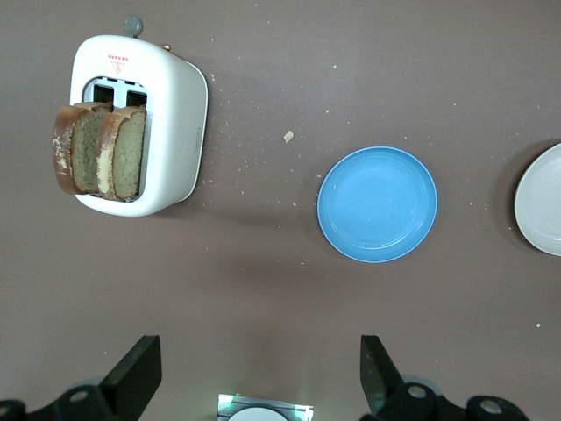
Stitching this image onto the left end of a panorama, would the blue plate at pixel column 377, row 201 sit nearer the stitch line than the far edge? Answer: yes
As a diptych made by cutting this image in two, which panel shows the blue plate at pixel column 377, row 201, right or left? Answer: right
